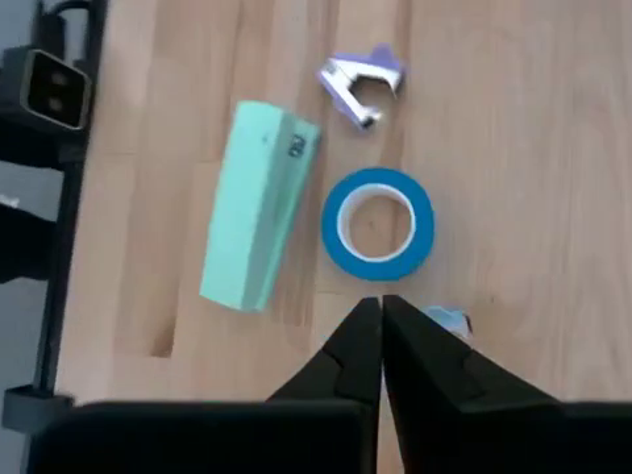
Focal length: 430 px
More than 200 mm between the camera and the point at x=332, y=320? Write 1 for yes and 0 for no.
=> 1
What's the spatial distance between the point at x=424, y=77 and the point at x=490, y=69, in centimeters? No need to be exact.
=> ~4 cm.
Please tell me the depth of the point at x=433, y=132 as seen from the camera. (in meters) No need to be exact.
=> ~0.25 m.
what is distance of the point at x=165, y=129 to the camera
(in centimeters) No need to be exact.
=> ~31 cm.
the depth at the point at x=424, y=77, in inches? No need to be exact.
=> ~10 in.
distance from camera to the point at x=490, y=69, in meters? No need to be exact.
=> ~0.24 m.
